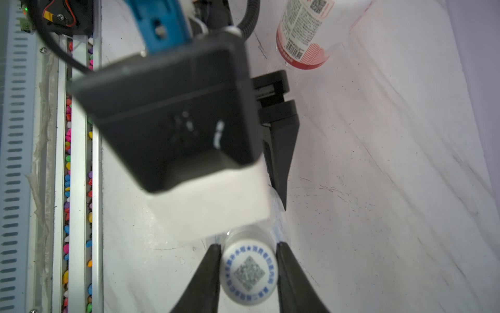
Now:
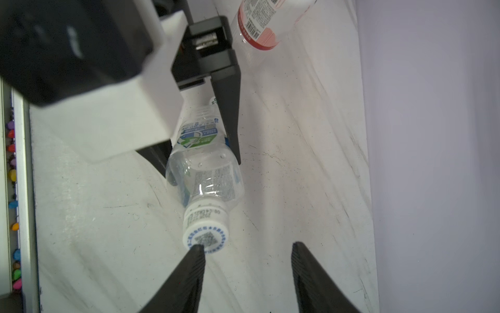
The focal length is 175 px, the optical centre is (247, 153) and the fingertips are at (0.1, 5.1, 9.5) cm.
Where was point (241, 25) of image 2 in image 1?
[281, 48]
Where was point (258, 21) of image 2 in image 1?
[300, 39]
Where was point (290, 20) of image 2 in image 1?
[343, 28]
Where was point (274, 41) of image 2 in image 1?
[323, 56]
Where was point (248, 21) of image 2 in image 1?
[288, 42]
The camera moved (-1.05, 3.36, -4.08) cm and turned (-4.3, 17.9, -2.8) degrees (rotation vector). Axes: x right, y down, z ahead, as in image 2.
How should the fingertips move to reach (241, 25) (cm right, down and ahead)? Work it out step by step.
Match in image 1: (281, 48)
Lens distortion: small
With the camera's turn undone = (281, 48) rotated by (4.3, -17.9, 2.8) degrees = (232, 32)
Parallax in x = 232 − 241 = -9 px, too small to triangulate
Depth ≈ 24.7 cm
Right of the camera ≈ -0.8 cm
Down from the camera ≈ -16.7 cm
From the fingertips = (right, down, depth) − fingertips = (-0.8, -16.7, 24.7) − (0.1, 5.1, 9.5) = (-0.9, -21.8, 15.2) cm
Between the fingers? no
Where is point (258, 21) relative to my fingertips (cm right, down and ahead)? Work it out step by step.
Match in image 1: (300, 39)
Lens distortion: small
With the camera's turn undone = (300, 39) rotated by (4.3, -17.9, 2.8) degrees = (251, 27)
Parallax in x = 251 − 258 = -7 px, too small to triangulate
Depth ≈ 22.2 cm
Right of the camera ≈ 1.5 cm
Down from the camera ≈ -15.5 cm
From the fingertips = (right, down, depth) − fingertips = (1.5, -15.5, 22.2) − (0.1, 5.1, 9.5) = (1.4, -20.6, 12.7) cm
Between the fingers? no
